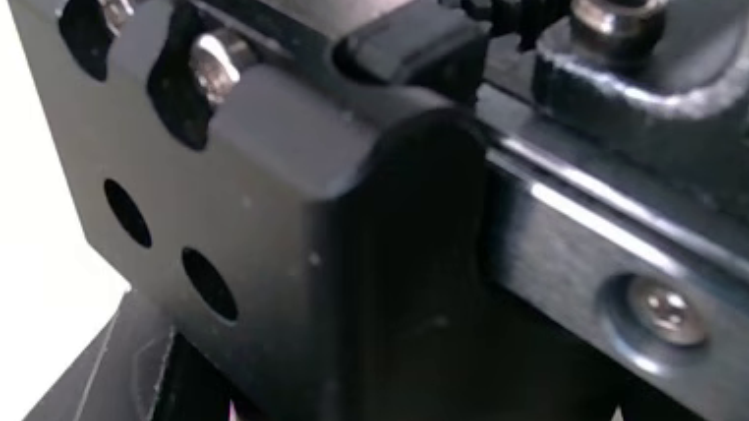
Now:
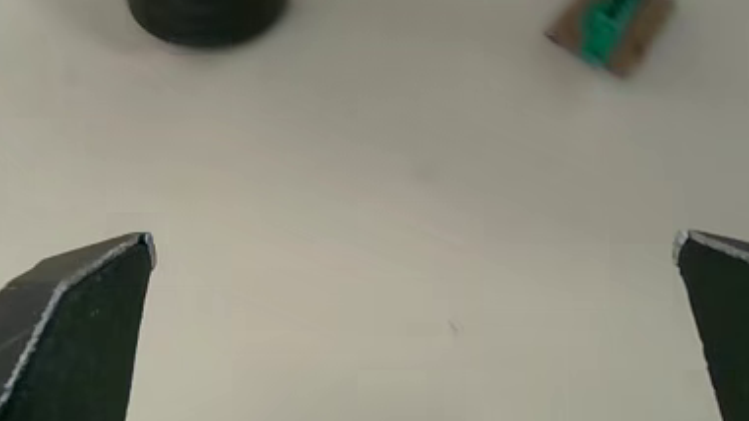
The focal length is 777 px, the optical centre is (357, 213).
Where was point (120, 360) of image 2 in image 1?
on the gripper
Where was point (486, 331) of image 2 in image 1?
out of view
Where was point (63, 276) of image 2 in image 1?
on the gripper
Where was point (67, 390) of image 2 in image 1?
on the gripper
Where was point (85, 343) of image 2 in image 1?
on the gripper
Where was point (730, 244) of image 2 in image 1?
on the gripper
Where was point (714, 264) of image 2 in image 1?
on the gripper
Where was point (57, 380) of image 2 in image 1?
on the gripper
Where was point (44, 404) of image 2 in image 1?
on the gripper
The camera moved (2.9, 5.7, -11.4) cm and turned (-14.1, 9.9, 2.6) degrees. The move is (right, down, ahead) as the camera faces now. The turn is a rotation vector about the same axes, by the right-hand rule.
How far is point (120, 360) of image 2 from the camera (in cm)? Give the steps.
In image 1: it moves with the camera, so can't triangulate
Depth ~ 8.8 cm
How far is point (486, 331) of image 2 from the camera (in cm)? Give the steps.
In image 1: out of view, so can't triangulate
Depth ~ 17.2 cm
